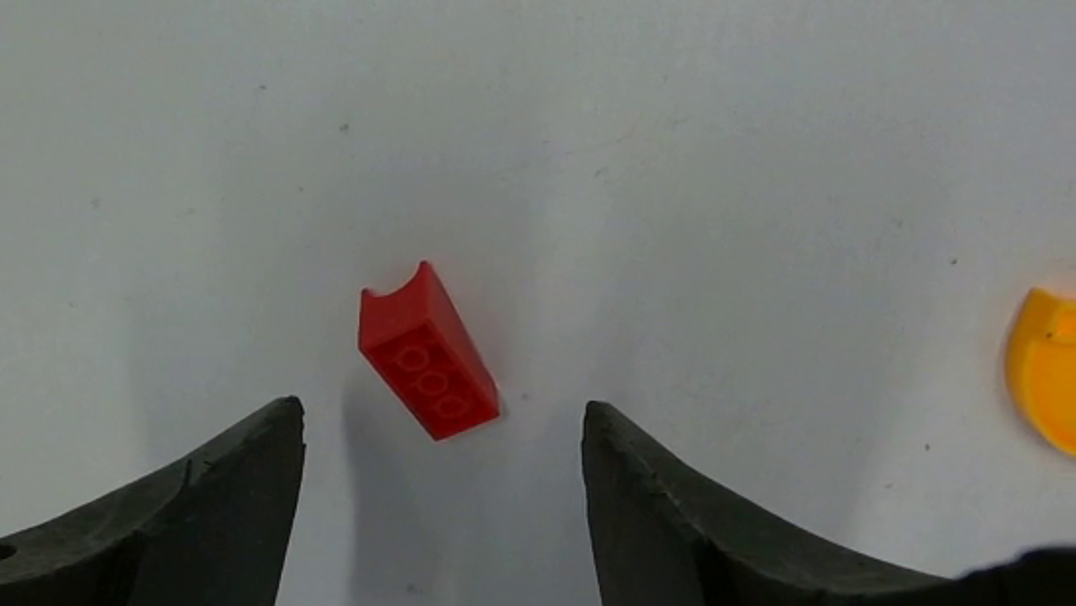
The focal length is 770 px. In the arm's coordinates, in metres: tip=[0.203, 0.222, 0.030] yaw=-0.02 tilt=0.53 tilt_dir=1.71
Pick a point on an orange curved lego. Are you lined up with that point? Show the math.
Orange curved lego: pixel (1043, 337)
Where the gripper would land: (445, 397)
Error right in the image: about 0.117 m
Error up in the image: about 0.014 m
Image right, in the arm's axes = (cos(yaw), sin(yaw)) = (cos(-0.02), sin(-0.02)) = (1.000, -0.020)
Image up, in the arm's axes = (-sin(yaw), cos(yaw)) = (0.020, 1.000)
Move = error right * image right + error up * image up = 0.117 * (1.000, -0.020) + 0.014 * (0.020, 1.000) = (0.117, 0.012) m
Goal = tip + move = (0.203, 0.222) + (0.117, 0.012) = (0.320, 0.234) m
Distance to move = sqrt(0.117^2 + 0.012^2) = 0.118 m
Lined up (within 0.02 m)? 0.118 >= 0.02, so no
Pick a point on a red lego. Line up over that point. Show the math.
Red lego: pixel (414, 337)
Where the gripper would land: (445, 397)
Error right in the image: about -0.005 m
Error up in the image: about 0.014 m
Image right, in the arm's axes = (cos(yaw), sin(yaw)) = (cos(-0.02), sin(-0.02)) = (1.000, -0.020)
Image up, in the arm's axes = (-sin(yaw), cos(yaw)) = (0.020, 1.000)
Move = error right * image right + error up * image up = -0.005 * (1.000, -0.020) + 0.014 * (0.020, 1.000) = (-0.005, 0.014) m
Goal = tip + move = (0.203, 0.222) + (-0.005, 0.014) = (0.198, 0.236) m
Distance to move = sqrt((-0.005)^2 + 0.014^2) = 0.015 m
Already lined up (within 0.02 m)? 0.015 < 0.02, so yes
